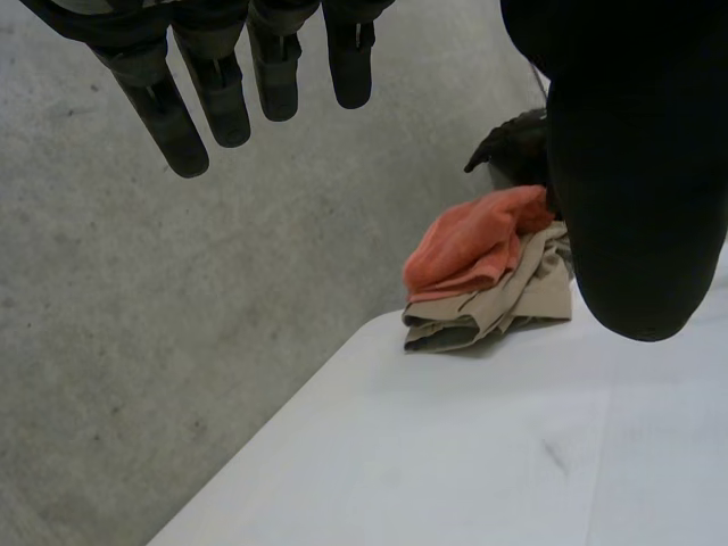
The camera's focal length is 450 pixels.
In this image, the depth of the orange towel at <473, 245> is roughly 585 millimetres.
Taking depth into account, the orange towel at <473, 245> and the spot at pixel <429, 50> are 1242 millimetres apart.
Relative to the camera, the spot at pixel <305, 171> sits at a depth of 972 millimetres.
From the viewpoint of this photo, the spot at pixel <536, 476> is 358 millimetres away.
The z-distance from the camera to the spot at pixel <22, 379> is 533 millimetres.
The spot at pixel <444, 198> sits 1387 millimetres from the camera.
